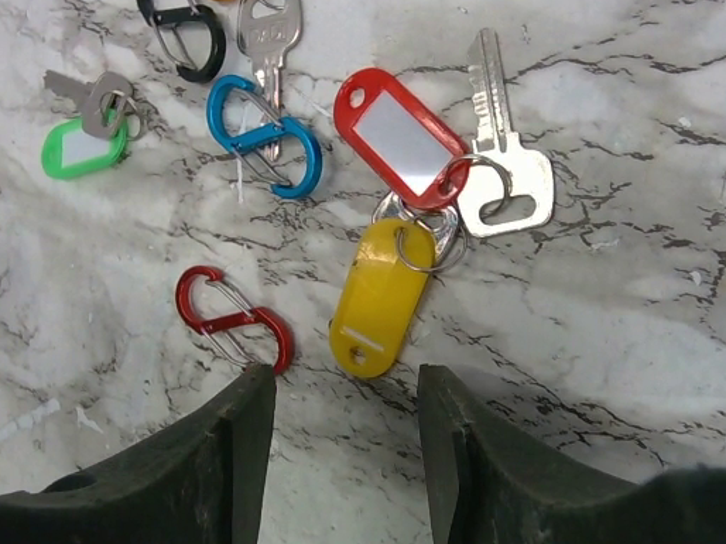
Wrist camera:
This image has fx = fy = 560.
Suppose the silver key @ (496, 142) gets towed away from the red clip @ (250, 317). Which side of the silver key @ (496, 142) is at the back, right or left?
Left
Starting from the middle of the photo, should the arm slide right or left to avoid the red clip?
Right
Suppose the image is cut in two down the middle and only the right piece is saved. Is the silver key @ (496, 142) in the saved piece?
Yes
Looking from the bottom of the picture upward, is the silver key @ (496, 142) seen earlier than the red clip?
No
